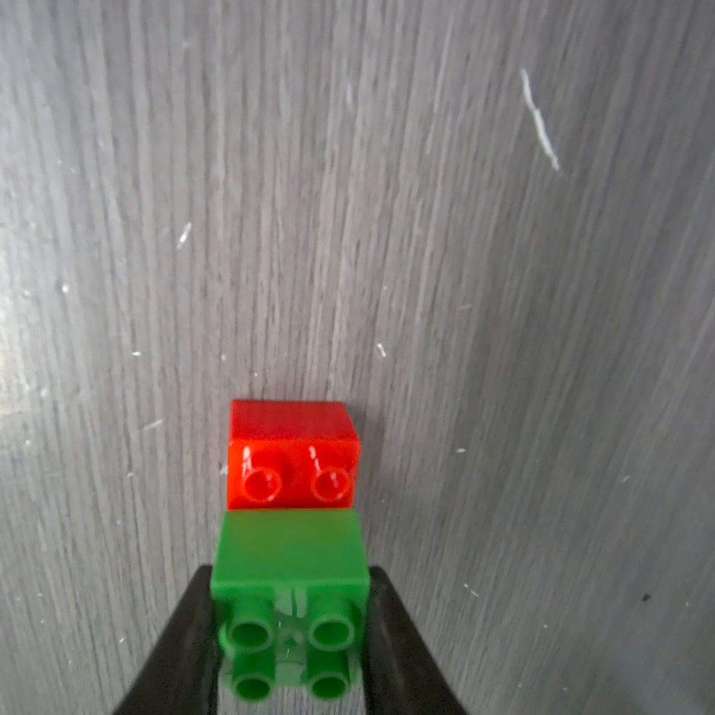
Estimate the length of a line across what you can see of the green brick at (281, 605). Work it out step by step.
Physical size ≈ 2.9 cm
Opposite edges: (216, 606), (367, 604)
Apparent size = √((367 - 216)² + (606 - 604)²) = 151 px
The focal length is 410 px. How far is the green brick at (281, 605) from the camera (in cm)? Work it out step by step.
Distance = focal length × physical size / apparent size = 410 × 2.9 / 151 = 7.9 cm
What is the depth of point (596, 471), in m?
0.13
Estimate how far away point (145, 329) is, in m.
0.10
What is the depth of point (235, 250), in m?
0.10
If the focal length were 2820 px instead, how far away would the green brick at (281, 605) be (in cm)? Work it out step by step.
Distance = focal length × physical size / apparent size = 2820 × 2.9 / 151 = 54.2 cm
